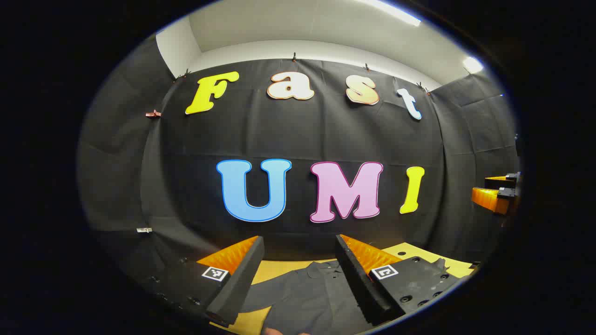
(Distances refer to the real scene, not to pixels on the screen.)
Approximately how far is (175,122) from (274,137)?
23.07 inches

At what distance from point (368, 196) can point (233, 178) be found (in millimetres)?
629

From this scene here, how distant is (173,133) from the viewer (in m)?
0.57

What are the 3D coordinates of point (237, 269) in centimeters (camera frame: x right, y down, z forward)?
(-4.1, 7.5, 7.3)

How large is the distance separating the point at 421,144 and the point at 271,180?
887 millimetres

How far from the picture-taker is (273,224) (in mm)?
641

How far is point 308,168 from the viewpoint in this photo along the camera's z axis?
25.26 inches

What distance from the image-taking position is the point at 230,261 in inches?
3.28

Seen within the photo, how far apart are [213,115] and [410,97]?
3.954ft

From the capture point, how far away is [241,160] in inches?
23.83

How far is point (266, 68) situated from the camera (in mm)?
640

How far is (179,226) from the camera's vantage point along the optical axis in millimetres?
549

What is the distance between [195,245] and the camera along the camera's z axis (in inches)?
22.30

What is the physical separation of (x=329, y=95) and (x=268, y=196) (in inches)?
24.87

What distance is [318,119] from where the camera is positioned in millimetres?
648

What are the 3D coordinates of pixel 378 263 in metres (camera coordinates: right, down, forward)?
(0.057, 0.073, 0.073)

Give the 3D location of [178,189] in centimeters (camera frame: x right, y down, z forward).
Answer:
(-60.9, 10.3, 57.5)

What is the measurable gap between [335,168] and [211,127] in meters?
0.61
